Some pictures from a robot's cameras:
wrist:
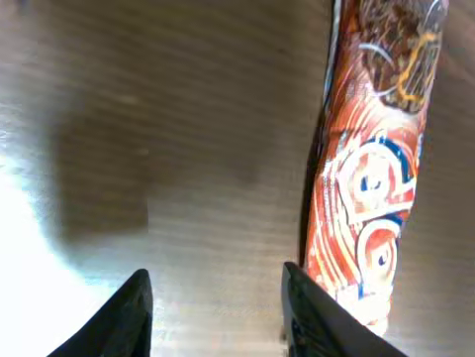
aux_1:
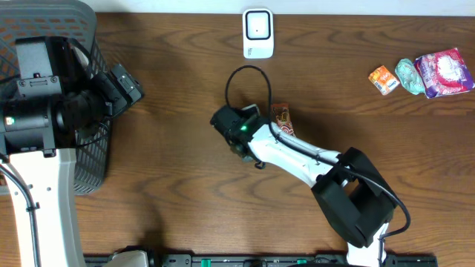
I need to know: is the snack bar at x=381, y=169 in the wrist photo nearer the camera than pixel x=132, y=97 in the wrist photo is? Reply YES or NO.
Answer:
NO.
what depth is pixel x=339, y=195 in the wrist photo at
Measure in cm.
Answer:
13.1
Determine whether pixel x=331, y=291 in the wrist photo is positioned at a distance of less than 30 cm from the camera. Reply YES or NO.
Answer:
YES.
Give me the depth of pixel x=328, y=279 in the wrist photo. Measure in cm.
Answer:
13.9
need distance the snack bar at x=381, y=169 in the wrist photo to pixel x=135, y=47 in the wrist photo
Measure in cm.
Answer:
10.1
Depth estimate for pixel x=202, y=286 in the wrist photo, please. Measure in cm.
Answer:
13.0
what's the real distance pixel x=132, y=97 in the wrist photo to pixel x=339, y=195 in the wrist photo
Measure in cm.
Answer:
8.7
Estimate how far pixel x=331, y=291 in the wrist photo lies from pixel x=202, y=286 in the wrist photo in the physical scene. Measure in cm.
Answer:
5.5
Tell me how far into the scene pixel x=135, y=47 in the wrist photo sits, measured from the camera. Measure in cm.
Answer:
10.3
